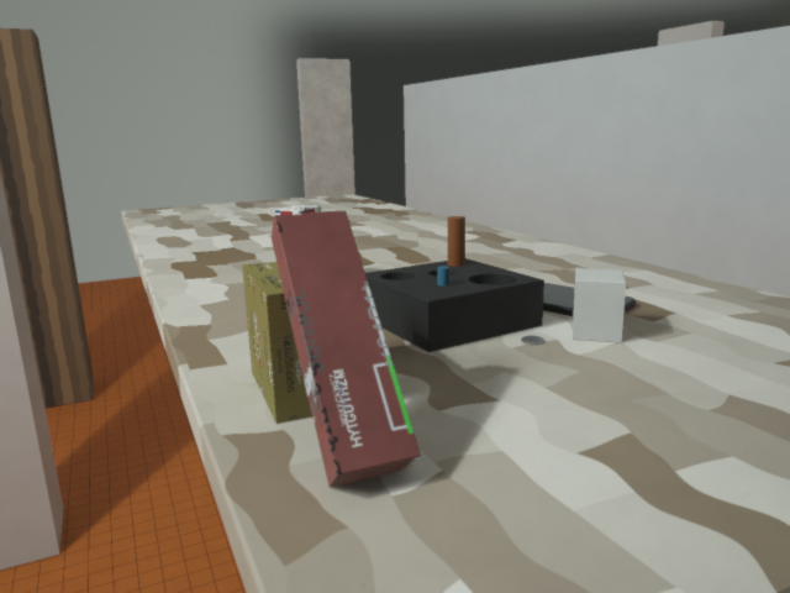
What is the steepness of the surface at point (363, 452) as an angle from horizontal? 46 degrees
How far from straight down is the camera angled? 75 degrees
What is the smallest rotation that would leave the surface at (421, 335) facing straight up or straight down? 90 degrees
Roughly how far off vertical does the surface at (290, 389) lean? 0 degrees
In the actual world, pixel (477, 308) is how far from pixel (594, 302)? 0.095m
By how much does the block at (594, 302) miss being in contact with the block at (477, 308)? 0.026m
